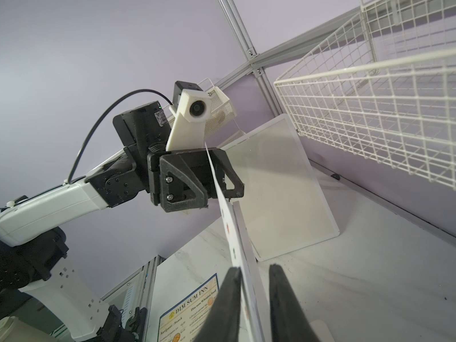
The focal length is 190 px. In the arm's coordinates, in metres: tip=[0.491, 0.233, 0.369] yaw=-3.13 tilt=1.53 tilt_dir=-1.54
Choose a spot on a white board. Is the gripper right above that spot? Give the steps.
White board: pixel (289, 219)
Spot straight below the gripper: (253, 276)
Error right in the picture ≈ -0.031 m, after correcting for the viewing angle (in raw pixels, the point is right of the landing spot)
Error up in the picture ≈ 0.302 m
Picture right, in the arm's axes = (cos(yaw), sin(yaw)) = (cos(-3.13), sin(-3.13)) = (-1.000, -0.012)
Picture up, in the arm's axes = (-sin(yaw), cos(yaw)) = (0.012, -1.000)
Move = error right * picture right + error up * picture up = -0.031 * (-1.000, -0.012) + 0.302 * (0.012, -1.000) = (0.035, -0.302) m
New position = tip + move = (0.491, 0.233) + (0.035, -0.302) = (0.526, -0.069) m
Length of the move = sqrt(0.035^2 + (-0.302)^2) = 0.304 m
Lined up (within 0.02 m)? 0.304 >= 0.02, so no
